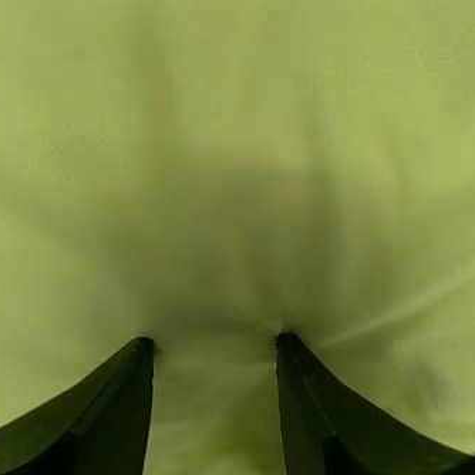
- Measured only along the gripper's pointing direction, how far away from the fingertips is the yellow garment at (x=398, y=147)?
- around 18 mm
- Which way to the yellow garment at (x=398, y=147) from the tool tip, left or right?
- right
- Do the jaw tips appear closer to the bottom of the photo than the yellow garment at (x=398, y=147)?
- yes
